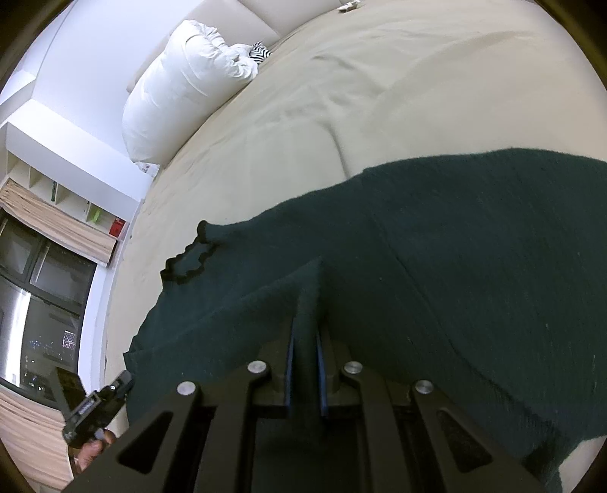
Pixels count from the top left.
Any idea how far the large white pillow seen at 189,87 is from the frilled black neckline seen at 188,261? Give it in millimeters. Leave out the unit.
800
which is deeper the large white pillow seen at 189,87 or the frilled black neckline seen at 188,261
large white pillow
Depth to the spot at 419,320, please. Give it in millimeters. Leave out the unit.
92
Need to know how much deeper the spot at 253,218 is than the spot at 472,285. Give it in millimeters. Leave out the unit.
117
